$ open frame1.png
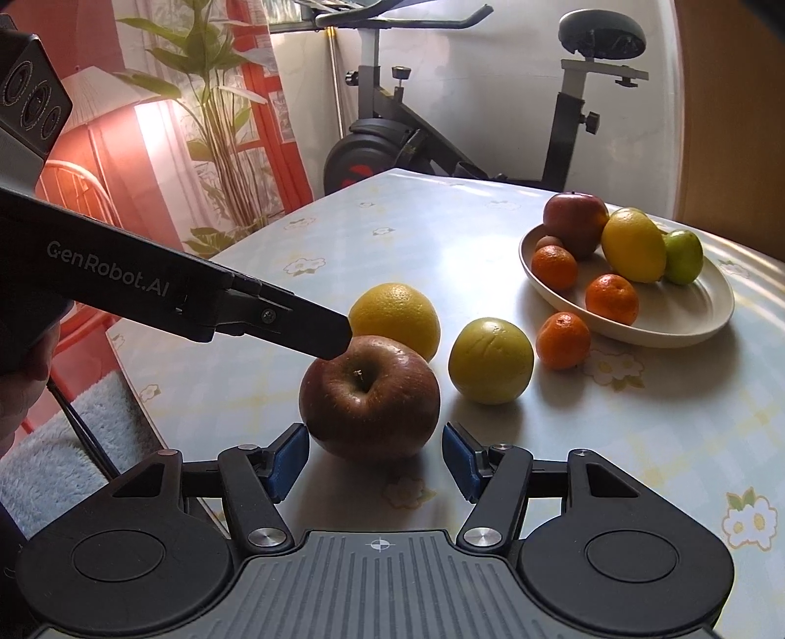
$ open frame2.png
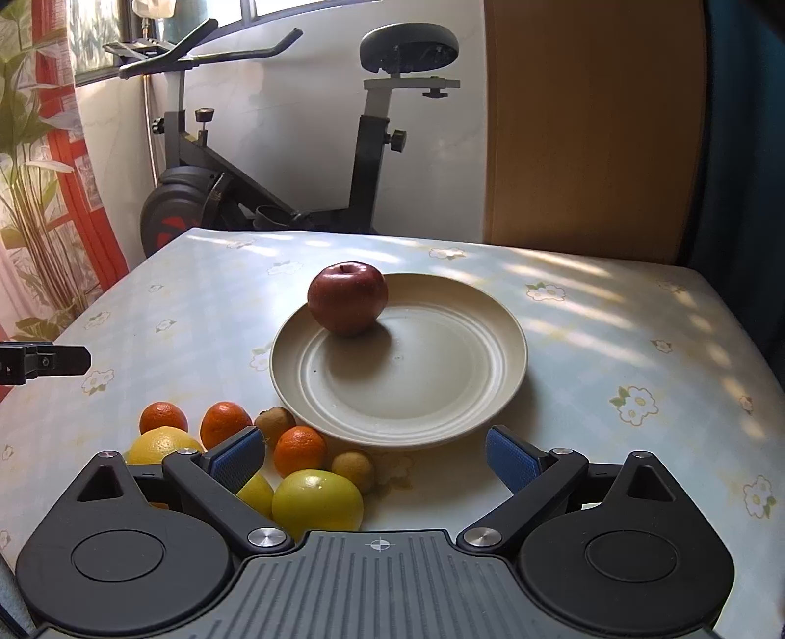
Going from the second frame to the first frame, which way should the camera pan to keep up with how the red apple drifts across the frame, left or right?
right
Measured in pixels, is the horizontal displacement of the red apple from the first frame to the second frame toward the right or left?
left
